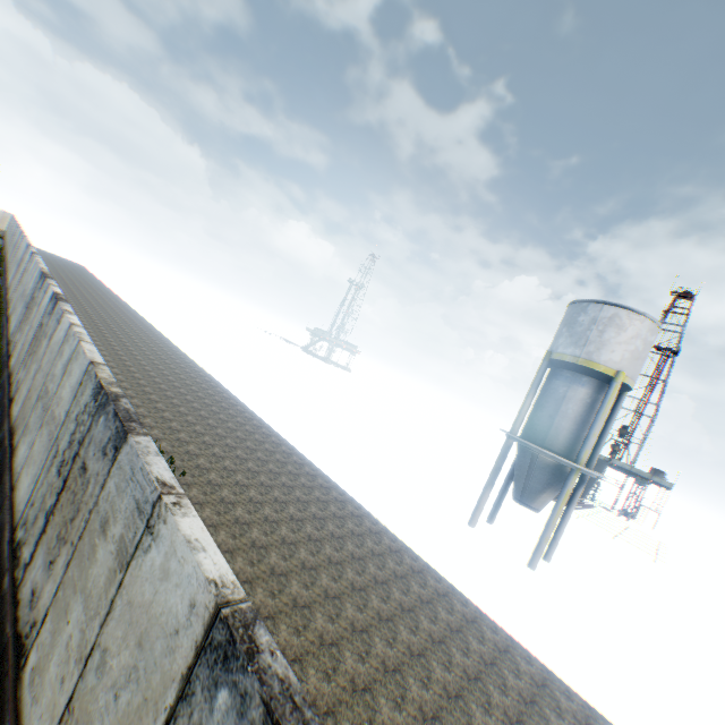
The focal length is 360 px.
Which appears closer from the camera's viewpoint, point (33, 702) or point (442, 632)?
point (33, 702)

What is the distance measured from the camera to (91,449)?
446cm

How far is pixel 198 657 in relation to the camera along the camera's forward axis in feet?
7.26

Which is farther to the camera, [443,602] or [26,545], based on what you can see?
[443,602]

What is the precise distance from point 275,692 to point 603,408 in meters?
18.4

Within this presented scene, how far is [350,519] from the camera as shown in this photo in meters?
13.3

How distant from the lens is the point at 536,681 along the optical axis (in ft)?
29.6

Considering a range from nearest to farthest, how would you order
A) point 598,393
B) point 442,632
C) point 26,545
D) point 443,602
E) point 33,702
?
point 33,702 < point 26,545 < point 442,632 < point 443,602 < point 598,393

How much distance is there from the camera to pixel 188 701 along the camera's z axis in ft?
7.10

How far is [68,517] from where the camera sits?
4309 mm

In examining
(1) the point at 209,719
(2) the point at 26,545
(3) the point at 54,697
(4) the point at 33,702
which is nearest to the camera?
(1) the point at 209,719

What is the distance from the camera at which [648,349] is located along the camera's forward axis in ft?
55.7

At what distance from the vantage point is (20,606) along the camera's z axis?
4.50 metres

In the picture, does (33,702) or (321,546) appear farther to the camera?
(321,546)

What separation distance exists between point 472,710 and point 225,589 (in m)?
8.02

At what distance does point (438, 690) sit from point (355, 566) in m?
3.58

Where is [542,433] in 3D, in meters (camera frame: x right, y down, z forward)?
(8.75, 3.45, 17.66)

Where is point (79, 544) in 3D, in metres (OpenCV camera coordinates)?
(-3.01, 1.94, 3.87)

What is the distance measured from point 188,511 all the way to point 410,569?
10651 mm

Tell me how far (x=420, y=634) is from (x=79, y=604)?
8011mm

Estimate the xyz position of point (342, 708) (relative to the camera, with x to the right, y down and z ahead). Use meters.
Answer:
(-0.34, 5.87, 6.14)

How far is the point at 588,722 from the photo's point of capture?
8.42 meters

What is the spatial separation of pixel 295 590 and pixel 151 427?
8.53 m
